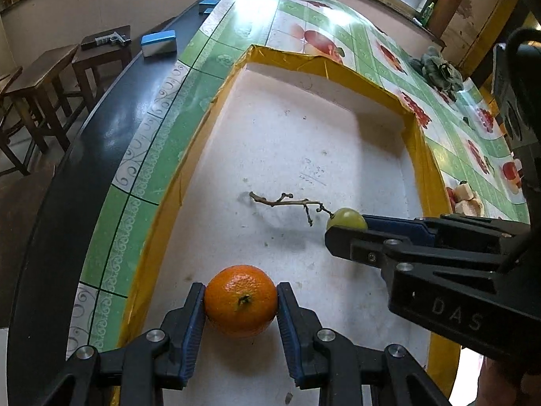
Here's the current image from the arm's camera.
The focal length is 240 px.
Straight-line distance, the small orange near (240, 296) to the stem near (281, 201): 7.8 cm.
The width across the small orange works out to 3.4 cm.
